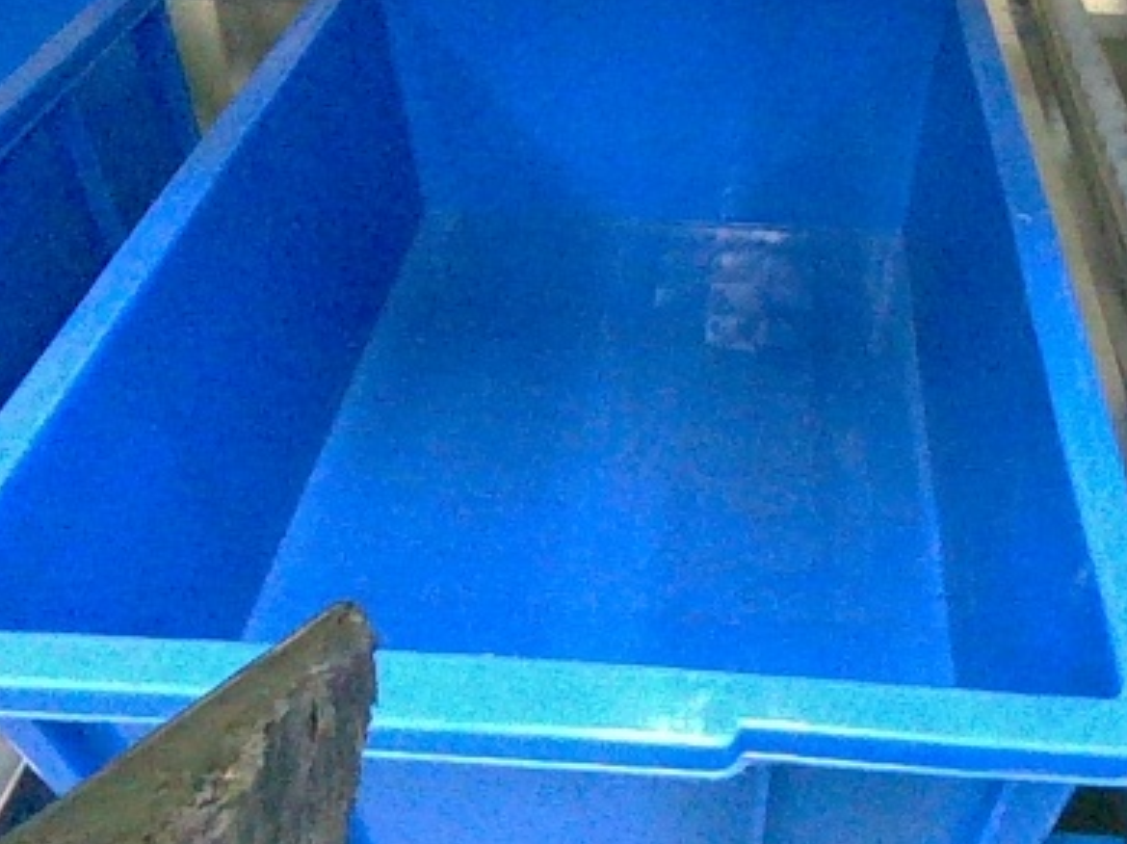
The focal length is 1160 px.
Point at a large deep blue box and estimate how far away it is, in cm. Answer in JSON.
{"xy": [599, 316], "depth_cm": 68.5}
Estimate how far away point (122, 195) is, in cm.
61.3
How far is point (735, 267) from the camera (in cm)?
72.7
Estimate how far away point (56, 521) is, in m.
0.363
